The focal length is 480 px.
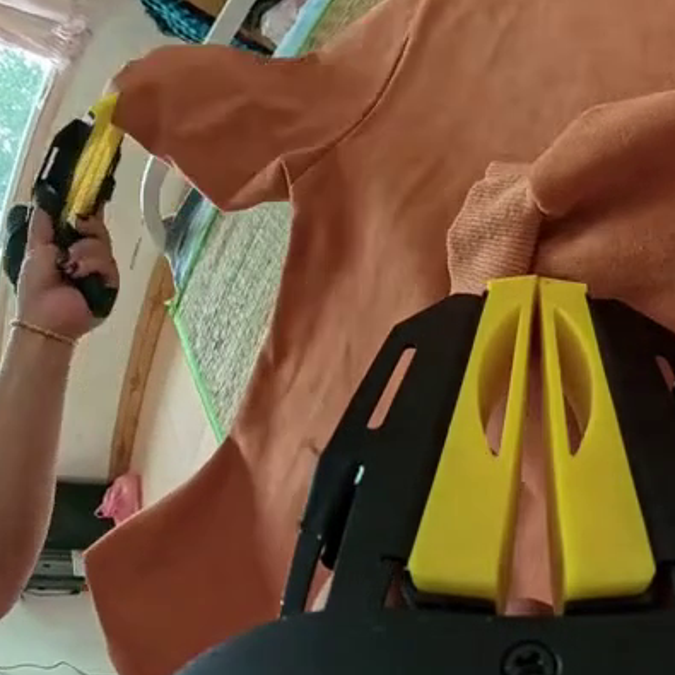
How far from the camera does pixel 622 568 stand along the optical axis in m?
0.054

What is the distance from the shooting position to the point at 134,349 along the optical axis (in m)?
3.026

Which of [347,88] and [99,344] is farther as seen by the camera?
[99,344]

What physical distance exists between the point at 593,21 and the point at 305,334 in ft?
0.903

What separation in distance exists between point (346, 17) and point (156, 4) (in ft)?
5.735

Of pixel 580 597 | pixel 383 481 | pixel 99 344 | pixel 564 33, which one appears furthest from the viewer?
pixel 99 344

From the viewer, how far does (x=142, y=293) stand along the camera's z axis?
9.624 ft

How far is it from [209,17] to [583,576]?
7.068 ft

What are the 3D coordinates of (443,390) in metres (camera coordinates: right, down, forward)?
(0.019, 0.010, 0.087)

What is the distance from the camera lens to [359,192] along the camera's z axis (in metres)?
0.318

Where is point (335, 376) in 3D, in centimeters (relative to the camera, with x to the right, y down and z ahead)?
(-0.2, 2.5, 32.2)

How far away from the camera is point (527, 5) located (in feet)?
0.772

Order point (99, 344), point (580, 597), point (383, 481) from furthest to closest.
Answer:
point (99, 344)
point (383, 481)
point (580, 597)

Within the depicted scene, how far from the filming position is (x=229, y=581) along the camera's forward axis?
353 mm

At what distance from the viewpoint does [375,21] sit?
36.1cm

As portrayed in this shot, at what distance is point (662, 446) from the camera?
0.064m

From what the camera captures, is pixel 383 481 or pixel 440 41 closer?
pixel 383 481

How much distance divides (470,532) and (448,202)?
217 mm

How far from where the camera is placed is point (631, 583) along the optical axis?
0.171 ft

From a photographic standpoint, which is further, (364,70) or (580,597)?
(364,70)

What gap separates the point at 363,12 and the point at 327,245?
0.920ft

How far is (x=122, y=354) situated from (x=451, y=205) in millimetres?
3137

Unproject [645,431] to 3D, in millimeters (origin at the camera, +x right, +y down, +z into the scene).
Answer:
(50, 17, 68)
